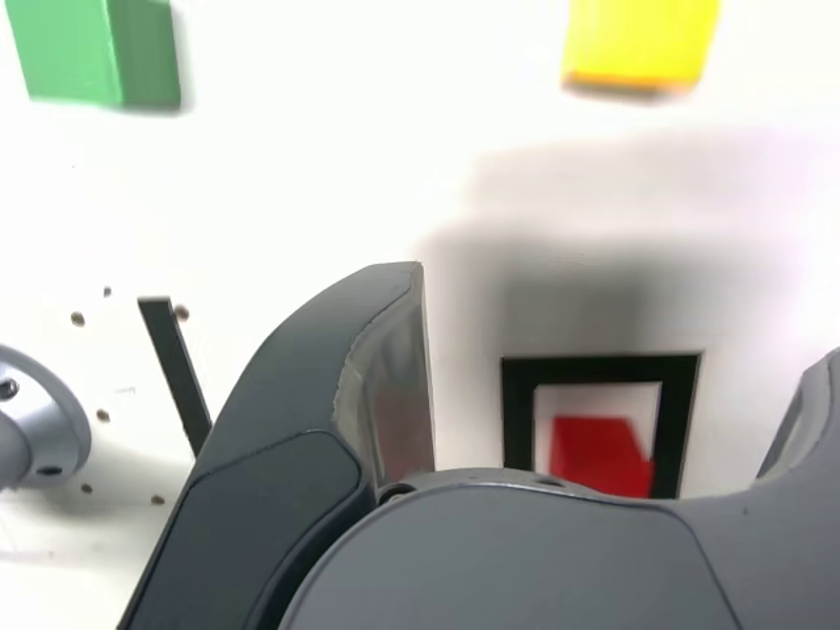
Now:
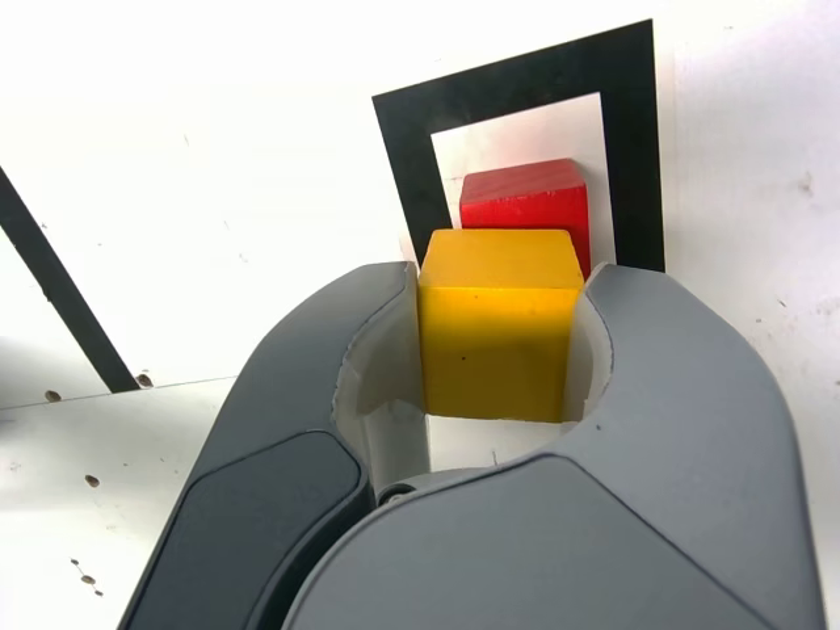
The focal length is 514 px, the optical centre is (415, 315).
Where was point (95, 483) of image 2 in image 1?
hidden
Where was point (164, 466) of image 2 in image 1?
hidden
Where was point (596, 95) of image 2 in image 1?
[659, 382]
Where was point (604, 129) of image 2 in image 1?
[658, 405]
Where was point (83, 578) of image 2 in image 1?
out of view
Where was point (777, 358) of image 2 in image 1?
hidden
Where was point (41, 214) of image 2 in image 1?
[205, 377]
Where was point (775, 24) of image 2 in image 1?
[778, 370]
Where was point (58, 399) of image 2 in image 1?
[162, 503]
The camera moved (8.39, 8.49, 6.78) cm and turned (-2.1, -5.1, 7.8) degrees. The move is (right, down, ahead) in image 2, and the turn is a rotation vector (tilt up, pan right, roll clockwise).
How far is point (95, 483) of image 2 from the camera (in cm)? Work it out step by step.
In image 1: hidden, so can't triangulate
Depth ~ 32.5 cm
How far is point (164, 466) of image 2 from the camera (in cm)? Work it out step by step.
In image 1: hidden, so can't triangulate
Depth ~ 30.7 cm
